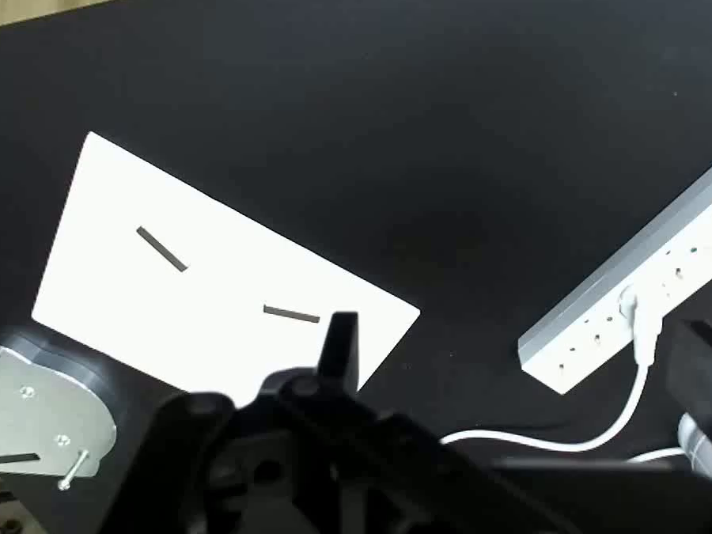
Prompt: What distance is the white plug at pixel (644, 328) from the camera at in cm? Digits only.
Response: 41.2

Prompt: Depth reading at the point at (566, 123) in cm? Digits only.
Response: 39.8

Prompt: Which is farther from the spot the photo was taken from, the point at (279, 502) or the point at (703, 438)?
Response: point at (703, 438)

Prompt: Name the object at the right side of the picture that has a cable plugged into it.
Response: It is a white power strip with several sockets.

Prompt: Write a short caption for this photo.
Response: A robot's gripper hovers over a dark tabletop with a few items spread across it.

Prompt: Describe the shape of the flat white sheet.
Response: It is a four-sided, roughly rectangular shape.

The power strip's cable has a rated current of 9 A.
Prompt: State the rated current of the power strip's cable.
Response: The rated current of the power strip's cable is 9 A.

